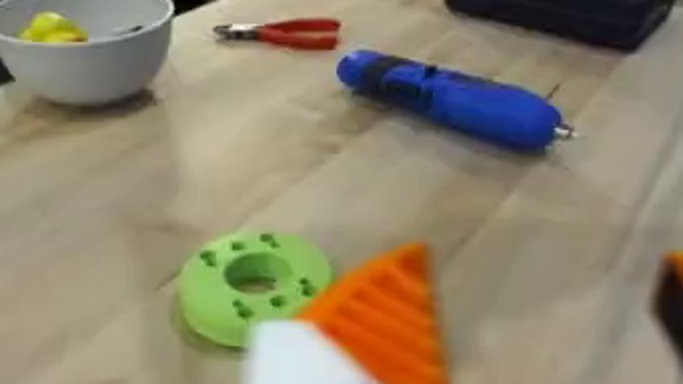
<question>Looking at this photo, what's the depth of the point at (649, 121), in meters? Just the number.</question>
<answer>0.634</answer>
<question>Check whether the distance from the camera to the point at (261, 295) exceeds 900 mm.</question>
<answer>No.</answer>
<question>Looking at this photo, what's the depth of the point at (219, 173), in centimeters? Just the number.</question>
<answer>55.3</answer>
